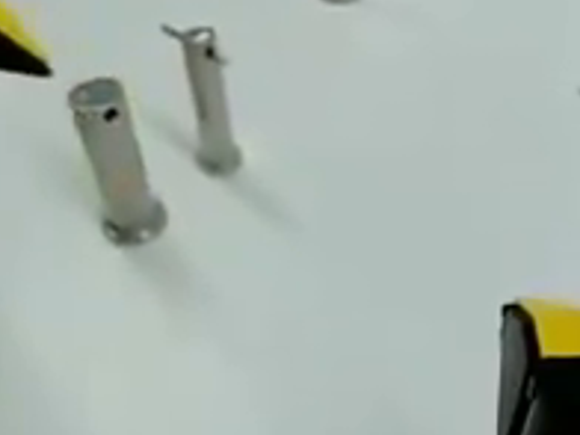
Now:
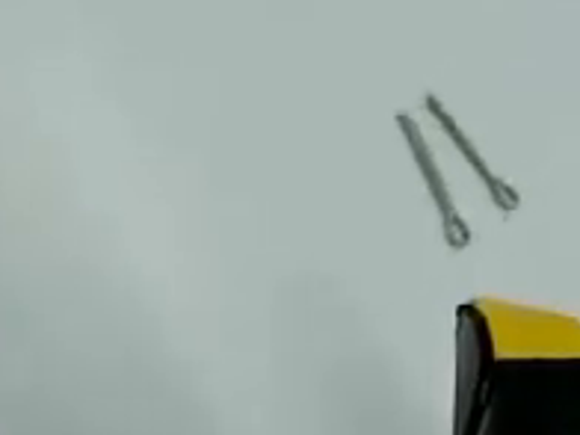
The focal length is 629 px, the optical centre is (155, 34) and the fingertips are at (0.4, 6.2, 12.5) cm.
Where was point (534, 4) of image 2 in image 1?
out of view
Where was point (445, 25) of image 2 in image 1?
[577, 31]
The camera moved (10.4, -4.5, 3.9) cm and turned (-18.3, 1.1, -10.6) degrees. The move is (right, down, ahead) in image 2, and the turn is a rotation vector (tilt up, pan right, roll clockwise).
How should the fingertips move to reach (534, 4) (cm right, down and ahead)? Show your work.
In image 1: out of view, so can't triangulate
Estimated depth ≈ 24.4 cm
Right of the camera ≈ 16.9 cm
Down from the camera ≈ -1.3 cm
From the fingertips = (right, down, depth) − fingertips = (16.9, -1.3, 24.4) − (0.4, 6.2, 12.5) = (16.5, -7.5, 11.9) cm
Between the fingers? no
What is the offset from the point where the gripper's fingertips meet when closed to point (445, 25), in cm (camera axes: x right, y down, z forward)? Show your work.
In image 1: (577, 31)
Lens distortion: too large to triangulate
Estimated depth ≈ 23.8 cm
Right of the camera ≈ 11.9 cm
Down from the camera ≈ -0.4 cm
From the fingertips = (right, down, depth) − fingertips = (11.9, -0.4, 23.8) − (0.4, 6.2, 12.5) = (11.5, -6.6, 11.3) cm
Between the fingers? no
